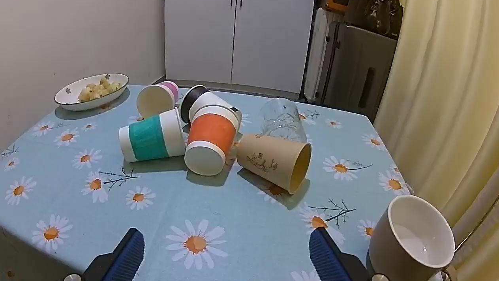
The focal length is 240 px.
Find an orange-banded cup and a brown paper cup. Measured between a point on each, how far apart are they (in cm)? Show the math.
Orange-banded cup: at (215, 124), depth ≈ 33.6 cm
Brown paper cup: at (281, 161), depth ≈ 29.0 cm
Difference across the image ≈ 9.8 cm
Depth difference = 33.6 − 29.0 = 4.6 cm
Distance = √(difference across the image² + depth difference²) = √(9.8² + 4.6²) = 10.8 cm
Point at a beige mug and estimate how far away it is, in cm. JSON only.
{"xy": [413, 245], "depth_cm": 21.5}
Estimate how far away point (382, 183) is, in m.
0.345
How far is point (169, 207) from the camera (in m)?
0.293
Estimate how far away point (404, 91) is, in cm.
89.2
